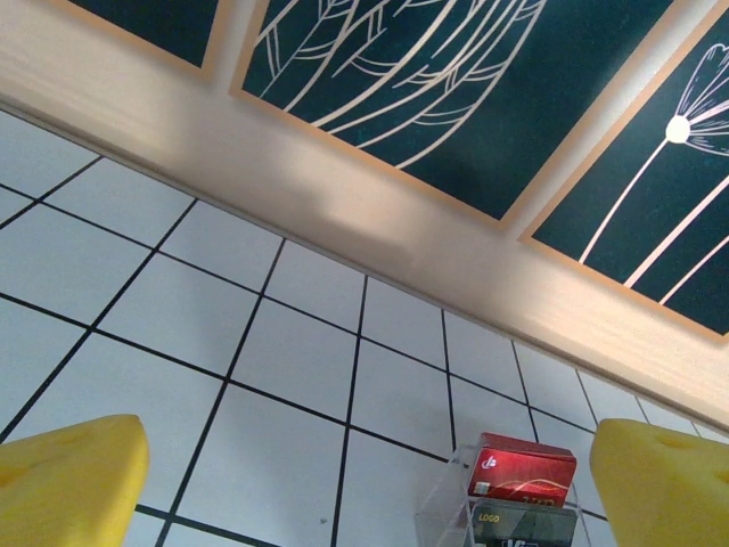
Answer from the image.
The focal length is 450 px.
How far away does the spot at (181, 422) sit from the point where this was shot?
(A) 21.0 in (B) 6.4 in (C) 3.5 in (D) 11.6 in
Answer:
D
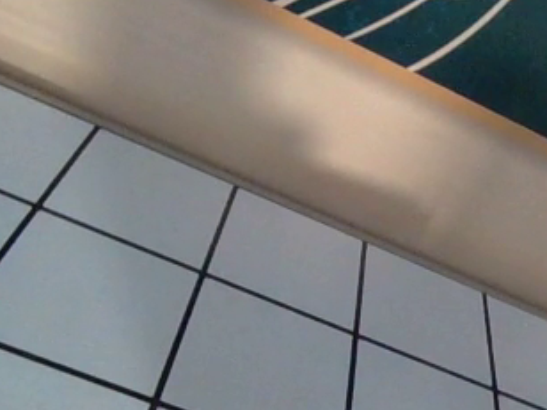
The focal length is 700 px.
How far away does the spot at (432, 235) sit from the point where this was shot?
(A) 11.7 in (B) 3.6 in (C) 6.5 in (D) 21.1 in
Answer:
D
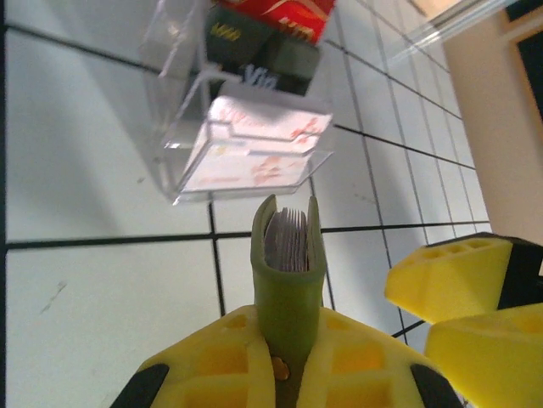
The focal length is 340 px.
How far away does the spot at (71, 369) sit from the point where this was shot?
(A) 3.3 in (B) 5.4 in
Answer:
B
